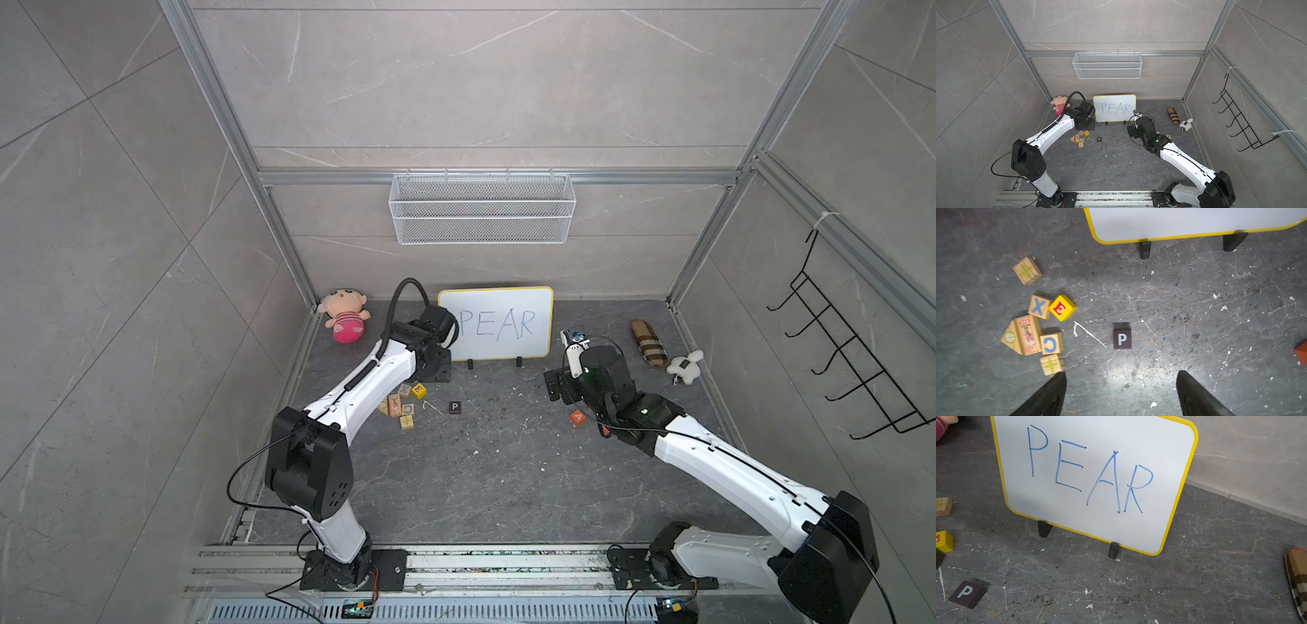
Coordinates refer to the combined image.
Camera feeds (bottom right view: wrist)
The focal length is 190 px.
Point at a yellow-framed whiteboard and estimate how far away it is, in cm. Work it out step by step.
Position in the image: (1093, 461)
Endpoints: (995, 442), (1179, 498)
Size in pixels = sqrt((1179 - 995)**2 + (498 - 442)**2) = 192 px
Physical size ~ 29.9 cm
Distance = focal length * physical size / size in pixels = 190 * 29.9 / 192 = 29.6 cm
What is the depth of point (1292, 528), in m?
0.483
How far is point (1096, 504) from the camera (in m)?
0.322
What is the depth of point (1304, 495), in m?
0.485
